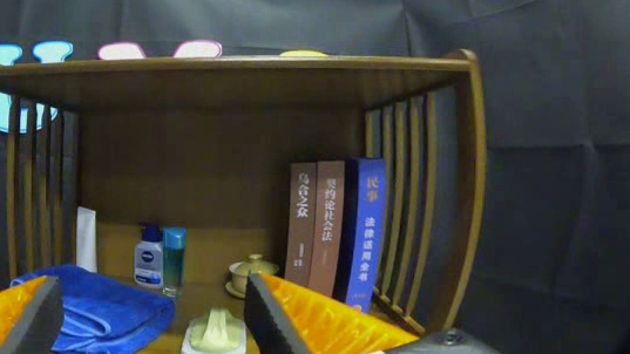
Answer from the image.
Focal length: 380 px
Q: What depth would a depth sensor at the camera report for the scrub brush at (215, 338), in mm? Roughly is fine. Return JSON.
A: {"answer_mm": 387}
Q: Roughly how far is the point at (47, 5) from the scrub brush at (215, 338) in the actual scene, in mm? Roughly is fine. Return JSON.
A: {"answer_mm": 1091}
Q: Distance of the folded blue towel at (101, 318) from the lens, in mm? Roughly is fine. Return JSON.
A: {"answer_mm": 361}
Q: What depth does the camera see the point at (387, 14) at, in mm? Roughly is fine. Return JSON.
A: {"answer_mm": 1106}
